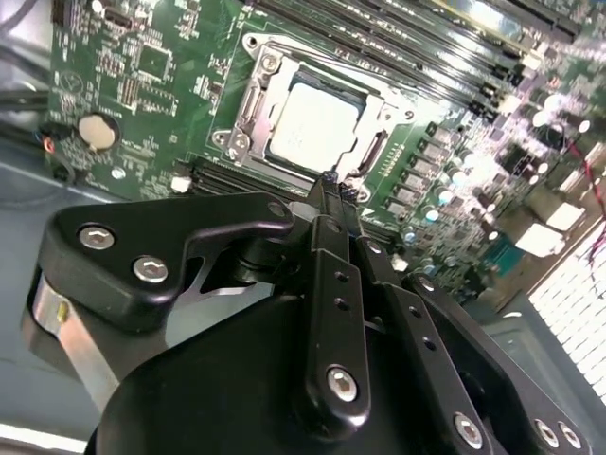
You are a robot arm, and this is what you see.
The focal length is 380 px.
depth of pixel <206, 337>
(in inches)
approximately 2.7 inches
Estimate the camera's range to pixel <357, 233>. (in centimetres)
approximately 13.0 centimetres
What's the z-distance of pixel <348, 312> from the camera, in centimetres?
approximately 8.1 centimetres
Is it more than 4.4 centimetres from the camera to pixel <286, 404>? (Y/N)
Y
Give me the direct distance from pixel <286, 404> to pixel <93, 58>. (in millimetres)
approximately 210 millimetres
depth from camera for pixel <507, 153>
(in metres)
approximately 0.222 metres
